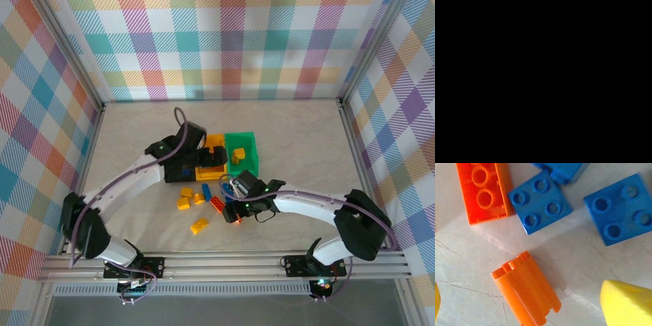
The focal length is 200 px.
**Question:** Work out how far left or right the rounded orange brick at column 526, row 292 is from the claw. I need it in inches.
**Answer:** The lateral move that lines the hand up with the rounded orange brick at column 526, row 292 is 0.2 inches right.

**Question:** In this camera frame, is the rounded orange brick at column 526, row 292 above or below where the gripper is pointing, i.e. should it move up or down?
**Answer:** Judging by the wrist camera, the tool tip reaches alignment with the rounded orange brick at column 526, row 292 by moving down.

**Question:** how far forward along the gripper's axis is the rounded orange brick at column 526, row 292 relative to the finger tips
I need it in inches.
**Answer:** Measured along the approach axis, the fingertips are short of the rounded orange brick at column 526, row 292 by 0.9 inches.

